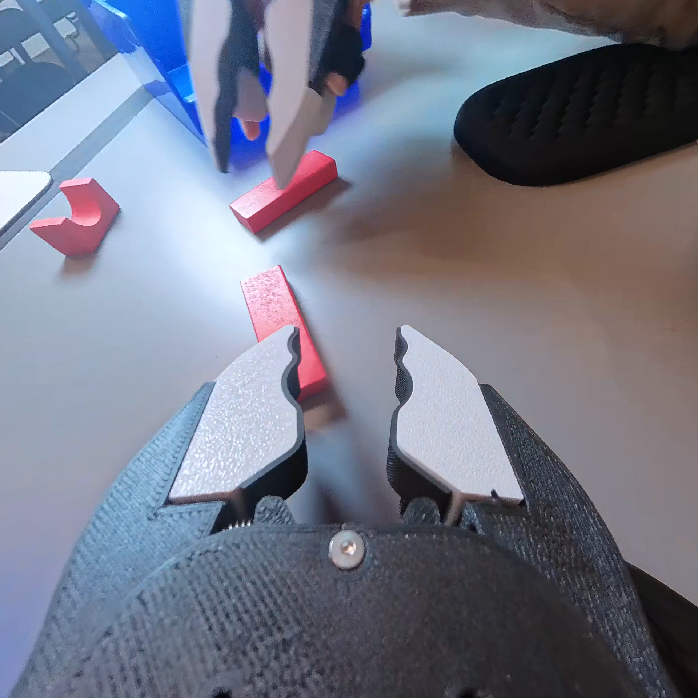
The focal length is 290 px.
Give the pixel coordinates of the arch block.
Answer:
[78, 216]

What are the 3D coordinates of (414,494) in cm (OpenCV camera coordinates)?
(1.6, 3.6, 7.2)

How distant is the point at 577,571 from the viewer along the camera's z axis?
51 mm

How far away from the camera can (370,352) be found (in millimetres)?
172

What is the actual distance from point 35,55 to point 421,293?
2.862 metres

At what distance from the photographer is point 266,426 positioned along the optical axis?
0.078 m

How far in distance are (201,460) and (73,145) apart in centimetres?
50.5

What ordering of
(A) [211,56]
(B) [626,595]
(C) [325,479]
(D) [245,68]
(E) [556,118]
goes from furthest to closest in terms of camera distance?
1. (E) [556,118]
2. (D) [245,68]
3. (A) [211,56]
4. (C) [325,479]
5. (B) [626,595]

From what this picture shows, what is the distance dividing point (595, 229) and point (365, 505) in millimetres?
220

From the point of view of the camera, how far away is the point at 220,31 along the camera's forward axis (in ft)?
0.534

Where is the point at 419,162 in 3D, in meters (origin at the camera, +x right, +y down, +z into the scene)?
(0.060, -0.158, 0.248)

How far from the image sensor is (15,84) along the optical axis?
1427 millimetres

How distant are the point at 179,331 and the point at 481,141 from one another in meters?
0.263

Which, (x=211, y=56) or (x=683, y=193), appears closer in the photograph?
(x=211, y=56)

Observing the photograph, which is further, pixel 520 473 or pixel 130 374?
pixel 130 374

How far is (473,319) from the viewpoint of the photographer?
173 mm

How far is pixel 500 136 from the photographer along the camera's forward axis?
218 millimetres

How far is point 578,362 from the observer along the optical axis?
0.498ft
